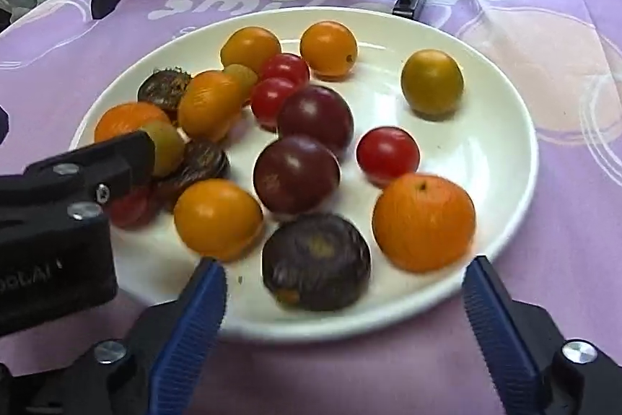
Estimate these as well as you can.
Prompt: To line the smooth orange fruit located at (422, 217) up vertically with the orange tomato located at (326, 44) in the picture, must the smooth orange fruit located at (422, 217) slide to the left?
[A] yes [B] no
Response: [A]

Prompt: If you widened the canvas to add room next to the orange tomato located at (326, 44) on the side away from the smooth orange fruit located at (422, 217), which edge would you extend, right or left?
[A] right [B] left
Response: [B]

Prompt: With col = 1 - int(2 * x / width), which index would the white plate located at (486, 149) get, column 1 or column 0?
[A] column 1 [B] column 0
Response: [B]

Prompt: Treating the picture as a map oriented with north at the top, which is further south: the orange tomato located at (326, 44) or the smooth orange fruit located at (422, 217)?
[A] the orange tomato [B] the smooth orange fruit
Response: [B]

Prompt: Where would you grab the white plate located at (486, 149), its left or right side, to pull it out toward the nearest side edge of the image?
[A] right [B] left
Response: [A]

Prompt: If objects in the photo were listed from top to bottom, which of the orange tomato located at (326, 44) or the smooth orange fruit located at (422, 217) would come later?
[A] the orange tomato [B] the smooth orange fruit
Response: [B]

